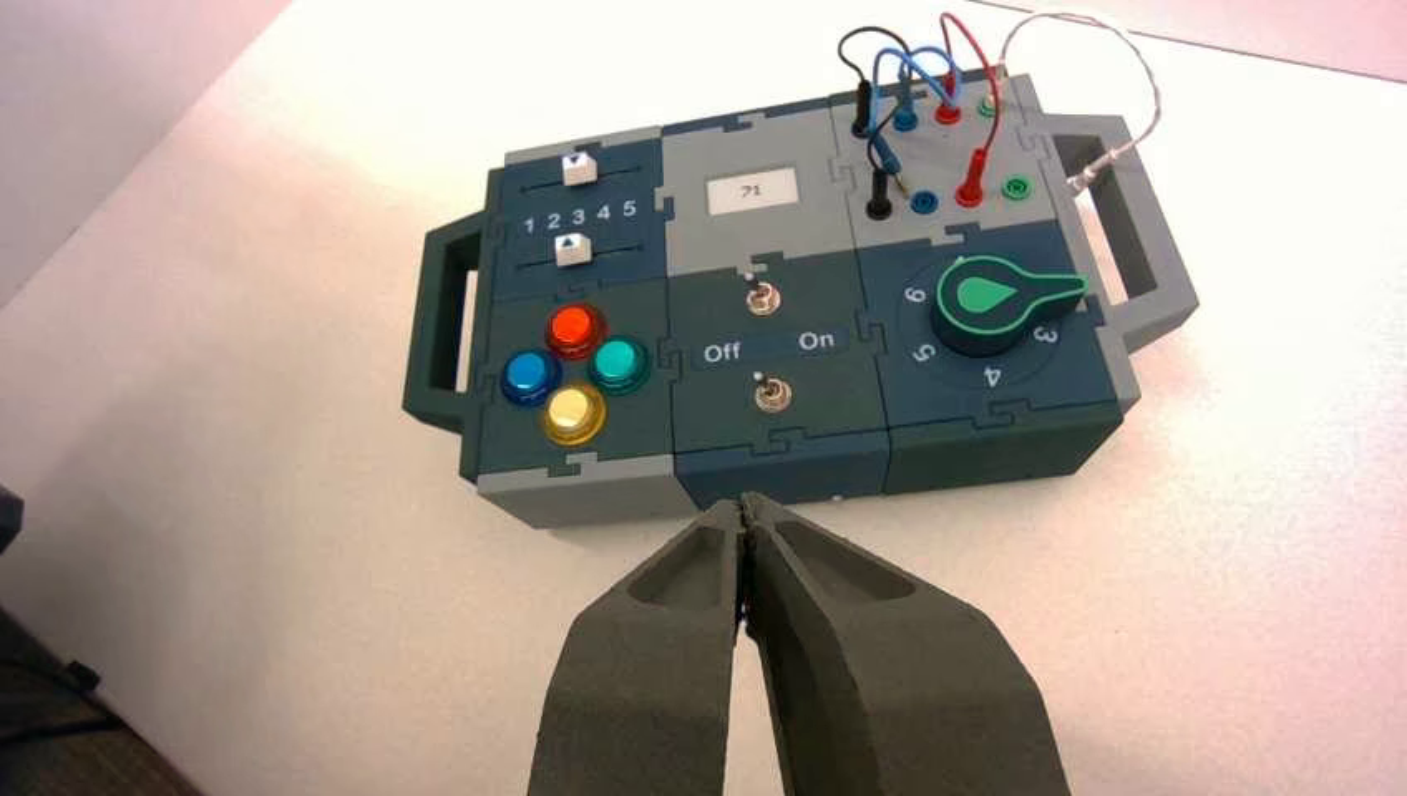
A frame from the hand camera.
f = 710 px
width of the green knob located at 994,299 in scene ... 5.5 cm
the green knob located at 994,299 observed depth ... 32.1 cm
